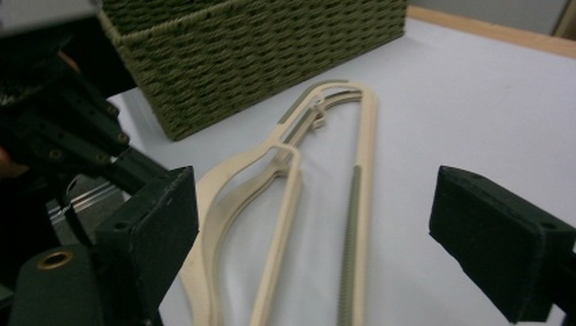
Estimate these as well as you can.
<question>Let me know the depth of the spot at (x=49, y=118). Roughly is fine.</question>
<answer>roughly 18 cm</answer>
<question>Let me know the depth of the spot at (x=472, y=266). Roughly is fine.</question>
<answer>roughly 8 cm</answer>
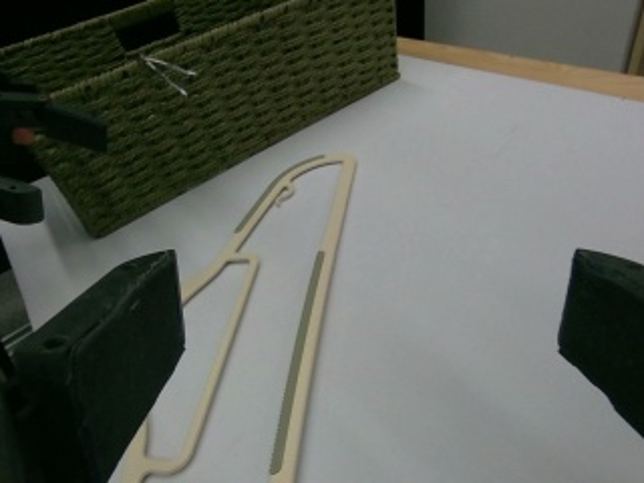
<question>Let me know the depth of the spot at (x=351, y=198). Roughly is fine.</question>
<answer>roughly 36 cm</answer>
<question>Let me know the depth of the spot at (x=383, y=59). Roughly is fine.</question>
<answer>roughly 48 cm</answer>
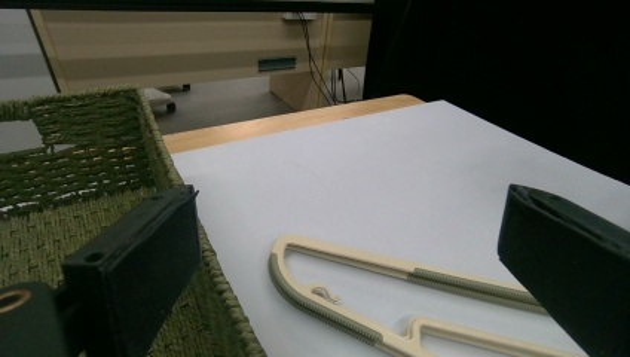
<question>Let me know the depth of the spot at (x=46, y=45). Roughly is fine.</question>
<answer>roughly 109 cm</answer>
<question>Let me know the depth of the spot at (x=207, y=26). Roughly is fine.</question>
<answer>roughly 134 cm</answer>
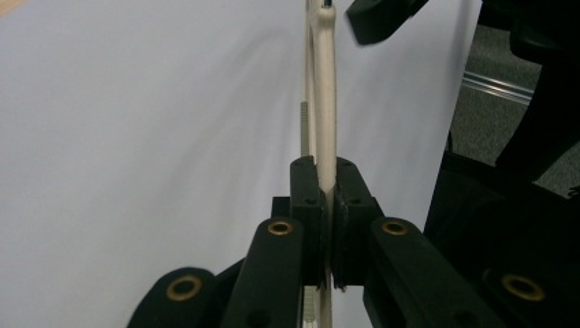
<question>Let me know the depth of the spot at (x=324, y=133). Roughly is fine.</question>
<answer>roughly 8 cm</answer>
<question>Let me know the depth of the spot at (x=80, y=120). Roughly is fine.</question>
<answer>roughly 26 cm</answer>
